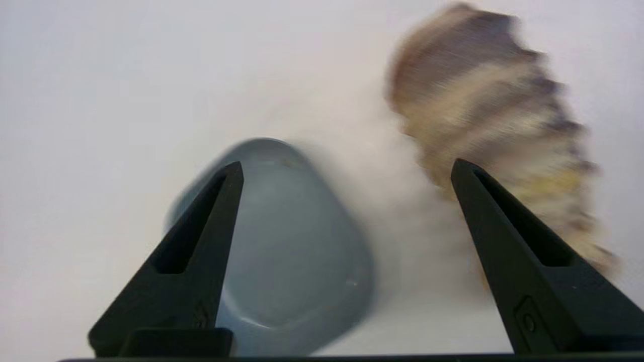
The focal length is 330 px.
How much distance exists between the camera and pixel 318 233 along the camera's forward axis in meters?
0.214

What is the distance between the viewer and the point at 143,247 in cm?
27.5

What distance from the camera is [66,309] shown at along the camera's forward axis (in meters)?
0.314

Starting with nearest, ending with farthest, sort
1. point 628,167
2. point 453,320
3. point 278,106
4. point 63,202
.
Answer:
1. point 628,167
2. point 453,320
3. point 278,106
4. point 63,202

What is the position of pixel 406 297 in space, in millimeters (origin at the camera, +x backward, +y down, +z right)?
(-202, 70, 50)

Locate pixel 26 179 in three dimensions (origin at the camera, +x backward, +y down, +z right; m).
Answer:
(-0.322, -0.006, -0.300)

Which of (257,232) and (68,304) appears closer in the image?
(257,232)

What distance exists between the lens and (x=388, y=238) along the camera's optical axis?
0.204m

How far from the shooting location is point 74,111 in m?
0.293

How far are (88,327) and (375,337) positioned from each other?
0.912ft

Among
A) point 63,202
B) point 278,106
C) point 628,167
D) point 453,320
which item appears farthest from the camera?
point 63,202

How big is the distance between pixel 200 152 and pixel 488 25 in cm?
20.4

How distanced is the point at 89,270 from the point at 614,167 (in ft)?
1.316

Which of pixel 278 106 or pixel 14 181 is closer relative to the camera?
pixel 278 106

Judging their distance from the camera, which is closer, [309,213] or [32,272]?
[309,213]

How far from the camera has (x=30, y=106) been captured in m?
0.313

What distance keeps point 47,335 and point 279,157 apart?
12.85 inches

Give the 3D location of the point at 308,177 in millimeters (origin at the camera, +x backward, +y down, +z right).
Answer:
(-213, -5, -12)

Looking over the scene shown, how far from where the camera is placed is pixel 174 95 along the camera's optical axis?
9.97 inches

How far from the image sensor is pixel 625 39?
0.158 m

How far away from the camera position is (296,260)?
8.73 inches

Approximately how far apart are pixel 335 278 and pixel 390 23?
0.536 ft

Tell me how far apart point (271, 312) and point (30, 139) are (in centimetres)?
29.9
